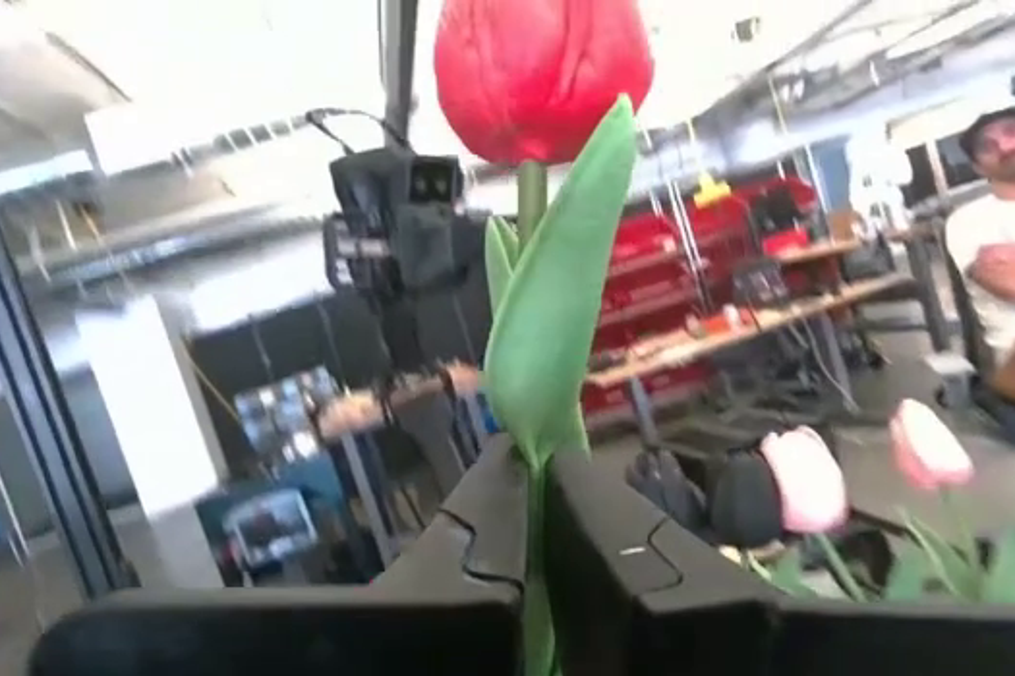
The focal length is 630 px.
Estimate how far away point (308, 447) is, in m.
2.599
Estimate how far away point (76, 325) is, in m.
4.348
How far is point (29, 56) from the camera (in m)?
2.970
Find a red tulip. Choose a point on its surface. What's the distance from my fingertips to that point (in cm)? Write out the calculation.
Where the fingertips would meet: pixel (540, 457), depth ≈ 10.9 cm
Red tulip: pixel (540, 58), depth ≈ 9.6 cm
Ahead = object depth − fingertip depth = 9.6 − 10.9 = -1.3 cm
Right of the fingertips ≈ -0.1 cm
Down from the fingertips ≈ -6.4 cm
Straight-line distance = √(ahead² + right² + down²) = √((-1.3)² + (-0.1)² + (-6.4)²) = 6.5 cm
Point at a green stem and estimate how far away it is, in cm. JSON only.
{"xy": [530, 172], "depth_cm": 10.5}
